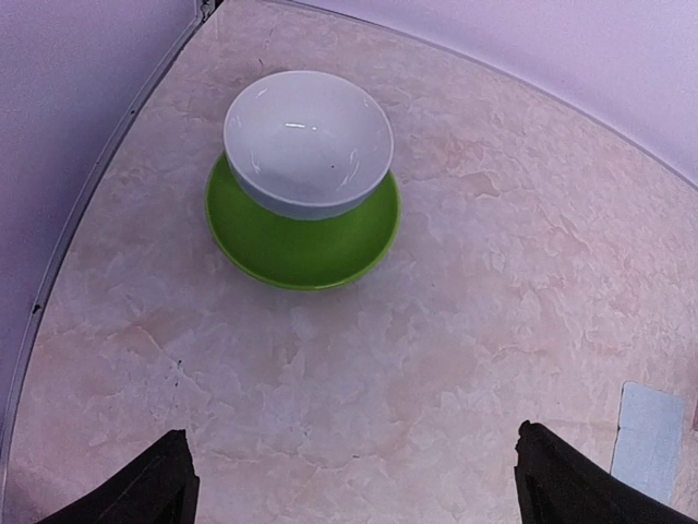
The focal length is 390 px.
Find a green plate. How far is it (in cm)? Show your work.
Position in the image: (289, 253)
Endpoints: (208, 216), (394, 236)
Size in pixels = sqrt((394 - 208)^2 + (236 - 216)^2) = 187 px
Real size ≈ 14.0 cm
Distance = focal length * real size / size in pixels = 390 * 14.0 / 187 = 29.2 cm
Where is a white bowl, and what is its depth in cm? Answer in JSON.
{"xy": [309, 137], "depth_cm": 29.1}
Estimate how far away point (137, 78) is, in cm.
33.9
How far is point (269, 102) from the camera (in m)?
0.27
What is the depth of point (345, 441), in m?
0.25
